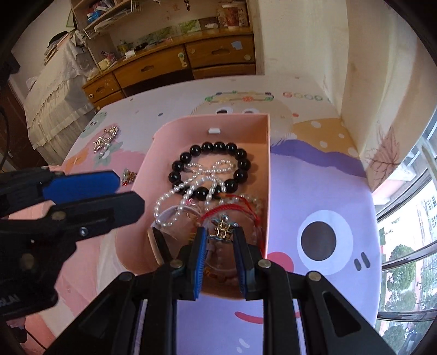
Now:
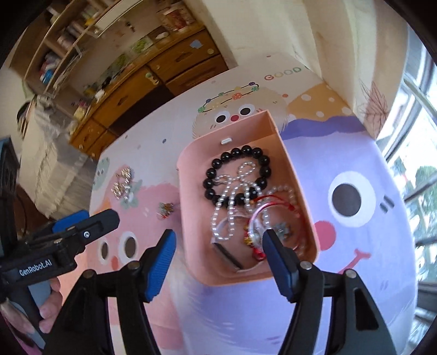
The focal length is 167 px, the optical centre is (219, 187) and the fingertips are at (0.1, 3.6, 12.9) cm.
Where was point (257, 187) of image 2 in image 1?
[223, 187]
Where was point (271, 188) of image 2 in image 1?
[239, 194]
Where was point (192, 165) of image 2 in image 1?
[170, 142]
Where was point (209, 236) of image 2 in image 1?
[152, 218]
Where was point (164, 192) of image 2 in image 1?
[135, 160]
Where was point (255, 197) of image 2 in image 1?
[217, 196]
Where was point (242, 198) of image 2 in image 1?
[204, 194]
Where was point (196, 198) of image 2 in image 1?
[157, 175]
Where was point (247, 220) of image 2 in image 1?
[199, 218]
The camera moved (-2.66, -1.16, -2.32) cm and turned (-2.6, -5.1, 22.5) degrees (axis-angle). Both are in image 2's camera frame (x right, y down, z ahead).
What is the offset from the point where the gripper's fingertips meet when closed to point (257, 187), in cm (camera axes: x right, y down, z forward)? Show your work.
Same point in image 1: (223, 187)
Lens distortion: small
Corrected for the turn = (223, 187) rotated by (2.6, 5.1, -22.5) degrees = (236, 175)
Disparity in x = 236 - 257 = -21 px
Pixels from centre = 236 - 219 = 17 px
Depth = (focal length * move right - pixels from centre * move ahead) / disparity = (167 * (-2.66) - 17 * (-2.32)) / (-21) = (-444.22 - (-39.44)) / (-21) = -404.78 / (-21) = 19.3 cm
Right of the camera = (x - centre x) * depth / focal length = (257 - 219) * 19.3 / 167 = 4.4 cm
Down from the camera = (y - centre y) * depth / focal length = (187 - 187) * 19.3 / 167 = 0.0 cm
Offset = (right, down, depth) - fingertips = (4.4, 0.0, 19.3) - (0.1, 3.6, 12.9) = (4.3, -3.6, 6.4) cm
Would the fingertips close on that exact spot? no
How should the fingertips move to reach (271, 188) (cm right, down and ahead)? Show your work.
Same point in image 1: (239, 194)
Lens distortion: too large to triangulate
Depth by eye: about 19.1 cm
Right of the camera: about 6.2 cm
Down from the camera: about 0.0 cm
Offset = (right, down, depth) - fingertips = (6.2, 0.0, 19.1) - (0.1, 3.6, 12.9) = (6.1, -3.6, 6.2) cm
Would the fingertips close on that exact spot? no
